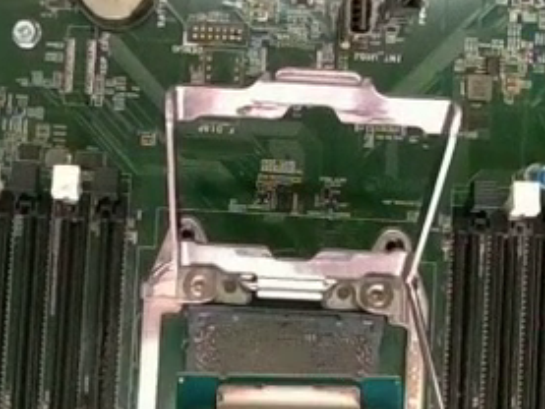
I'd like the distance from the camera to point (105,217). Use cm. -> Roughly 20.1 centimetres
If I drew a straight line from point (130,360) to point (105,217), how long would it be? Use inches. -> Roughly 1.5 inches
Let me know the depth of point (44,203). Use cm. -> Roughly 19.8 centimetres
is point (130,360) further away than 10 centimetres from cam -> Yes
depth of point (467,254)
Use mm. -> Roughly 210 millimetres
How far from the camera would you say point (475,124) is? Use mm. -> Roughly 213 millimetres
